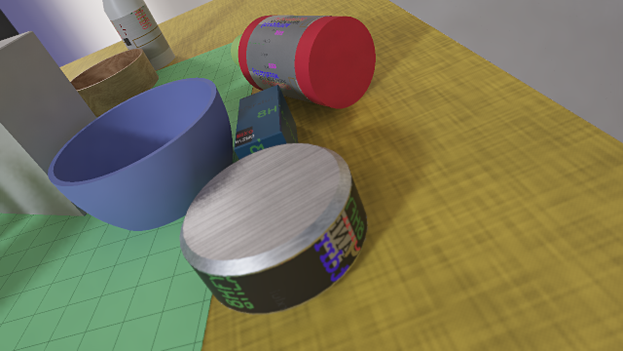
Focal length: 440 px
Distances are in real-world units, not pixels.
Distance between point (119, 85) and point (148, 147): 18 centimeters
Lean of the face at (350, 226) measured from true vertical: 0 deg
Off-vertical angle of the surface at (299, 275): 0 deg
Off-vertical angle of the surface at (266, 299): 0 deg
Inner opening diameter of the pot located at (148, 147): 11 centimeters
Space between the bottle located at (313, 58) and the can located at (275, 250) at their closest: 6 centimeters
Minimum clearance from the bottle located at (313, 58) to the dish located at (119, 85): 16 centimeters
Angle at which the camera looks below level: 34 deg
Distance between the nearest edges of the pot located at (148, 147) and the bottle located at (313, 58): 4 centimeters
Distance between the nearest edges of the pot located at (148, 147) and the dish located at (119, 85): 17 centimeters
